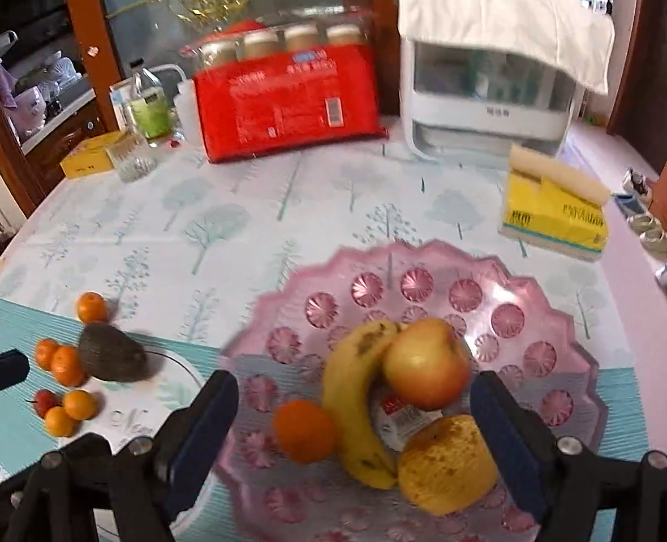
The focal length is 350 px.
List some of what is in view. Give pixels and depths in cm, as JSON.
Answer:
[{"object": "white appliance", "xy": [494, 117], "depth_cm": 39.8}, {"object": "orange", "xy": [305, 430], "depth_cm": 20.2}, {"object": "pink scalloped tray", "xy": [539, 310], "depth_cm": 24.2}, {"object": "yellow tissue box", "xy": [556, 214], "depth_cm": 33.1}, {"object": "apple", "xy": [426, 364], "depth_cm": 22.2}, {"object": "yellow pear", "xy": [446, 465], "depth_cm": 17.4}]

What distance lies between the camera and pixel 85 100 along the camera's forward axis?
1259 millimetres

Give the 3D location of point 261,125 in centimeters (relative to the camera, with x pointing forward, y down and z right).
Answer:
(50.0, -22.7, -11.4)

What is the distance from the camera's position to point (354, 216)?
0.425 metres

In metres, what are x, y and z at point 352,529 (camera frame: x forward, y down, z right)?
(0.179, 0.167, 0.010)

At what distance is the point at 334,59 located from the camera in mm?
460

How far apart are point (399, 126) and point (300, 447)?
0.551m

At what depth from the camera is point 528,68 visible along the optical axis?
1.155ft

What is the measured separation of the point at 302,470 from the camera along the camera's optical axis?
21.3 cm

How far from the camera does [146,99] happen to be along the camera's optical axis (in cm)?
56.9

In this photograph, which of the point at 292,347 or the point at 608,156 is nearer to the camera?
the point at 292,347

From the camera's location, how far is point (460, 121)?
41.6 cm

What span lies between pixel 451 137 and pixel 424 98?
77 millimetres

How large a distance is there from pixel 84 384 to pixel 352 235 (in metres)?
0.361

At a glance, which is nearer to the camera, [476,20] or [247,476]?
[247,476]

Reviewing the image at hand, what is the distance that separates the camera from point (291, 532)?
0.533ft

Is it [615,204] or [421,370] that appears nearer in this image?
[421,370]

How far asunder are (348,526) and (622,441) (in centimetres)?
25.8
